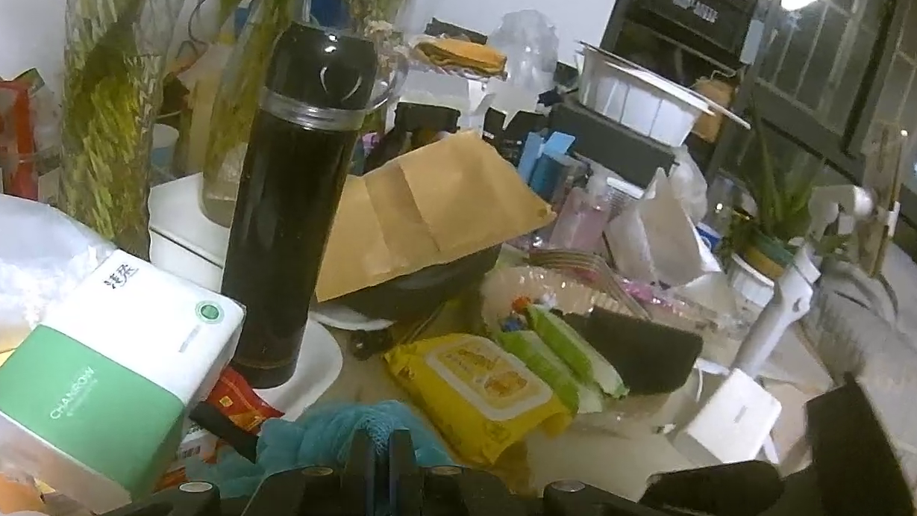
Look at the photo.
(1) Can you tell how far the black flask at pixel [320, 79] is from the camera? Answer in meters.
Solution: approximately 0.275 meters
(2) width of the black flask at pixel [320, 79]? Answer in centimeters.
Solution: approximately 6.1 centimeters
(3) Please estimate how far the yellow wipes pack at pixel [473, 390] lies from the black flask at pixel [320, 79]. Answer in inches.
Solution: approximately 9.2 inches
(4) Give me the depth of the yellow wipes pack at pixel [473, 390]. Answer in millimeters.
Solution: approximately 388 millimeters
